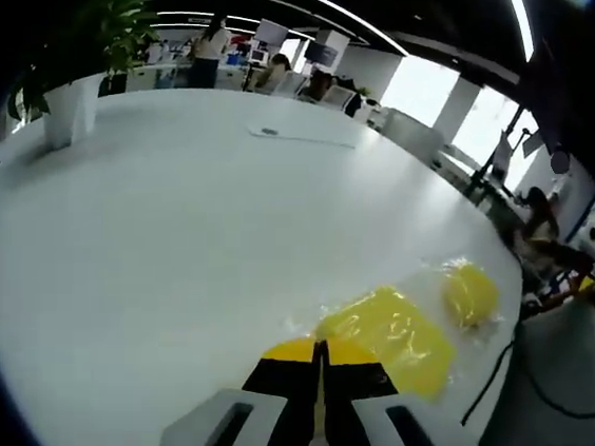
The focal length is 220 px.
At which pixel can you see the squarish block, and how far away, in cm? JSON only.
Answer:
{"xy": [395, 335], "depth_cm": 11.6}

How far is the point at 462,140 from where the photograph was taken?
3.429m

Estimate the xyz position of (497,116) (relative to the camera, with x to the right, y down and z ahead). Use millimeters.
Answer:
(3813, -2217, 2660)

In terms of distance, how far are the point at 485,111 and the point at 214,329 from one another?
5215 mm

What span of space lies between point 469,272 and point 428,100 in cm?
533.4

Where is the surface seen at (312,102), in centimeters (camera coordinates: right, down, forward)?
(17.5, -169.4, 281.6)

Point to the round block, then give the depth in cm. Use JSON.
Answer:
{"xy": [469, 293], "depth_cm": 17.5}

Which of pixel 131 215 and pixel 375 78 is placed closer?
pixel 131 215

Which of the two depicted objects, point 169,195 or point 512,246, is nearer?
point 169,195

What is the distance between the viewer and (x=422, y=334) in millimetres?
119

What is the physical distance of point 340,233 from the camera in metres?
0.253

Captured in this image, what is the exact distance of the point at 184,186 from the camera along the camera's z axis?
9.36 inches

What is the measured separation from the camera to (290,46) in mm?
5076

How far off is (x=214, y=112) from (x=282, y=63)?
2499mm

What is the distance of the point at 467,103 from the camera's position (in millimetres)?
3133

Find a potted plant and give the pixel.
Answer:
(73, 75)

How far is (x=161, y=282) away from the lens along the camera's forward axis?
0.143m

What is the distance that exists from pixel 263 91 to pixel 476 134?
4.045 meters

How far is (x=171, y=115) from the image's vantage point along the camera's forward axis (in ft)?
1.364

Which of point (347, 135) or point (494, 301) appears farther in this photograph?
point (347, 135)
